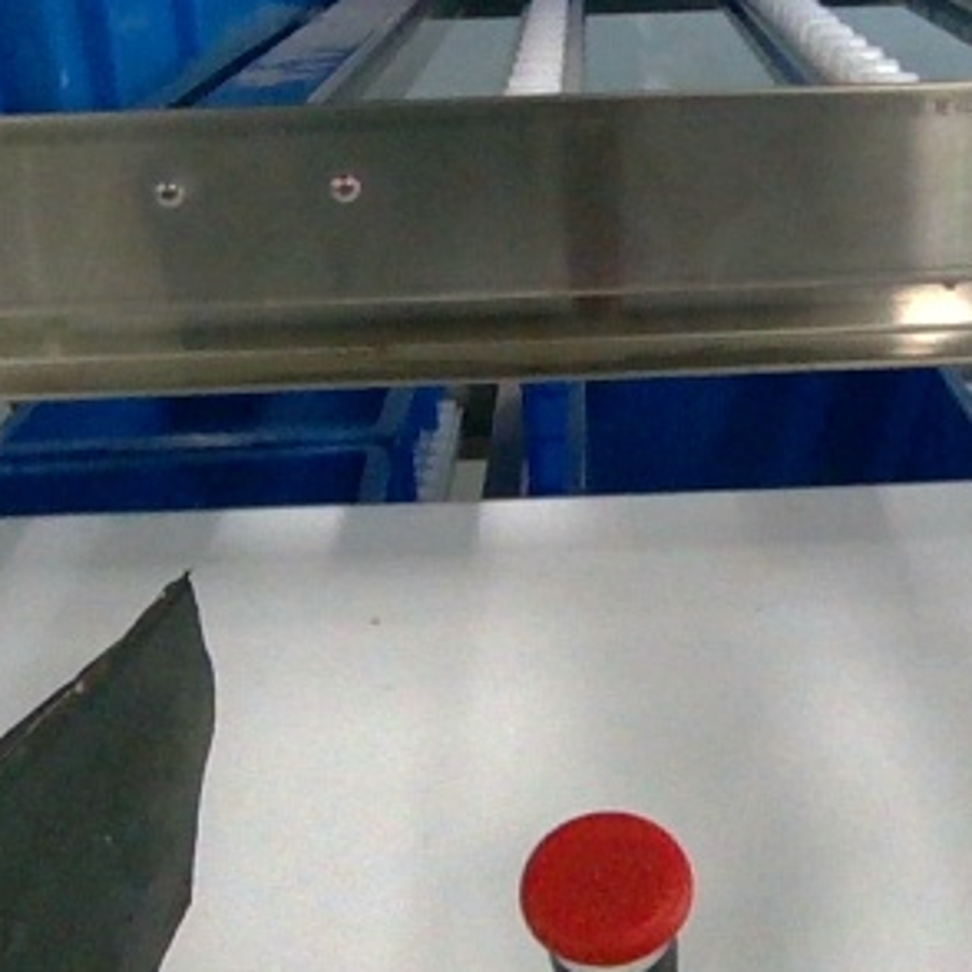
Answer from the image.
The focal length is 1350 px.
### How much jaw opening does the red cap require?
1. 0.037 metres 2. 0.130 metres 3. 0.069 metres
1. 0.037 metres

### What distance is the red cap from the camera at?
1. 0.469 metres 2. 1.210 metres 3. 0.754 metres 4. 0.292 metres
4. 0.292 metres

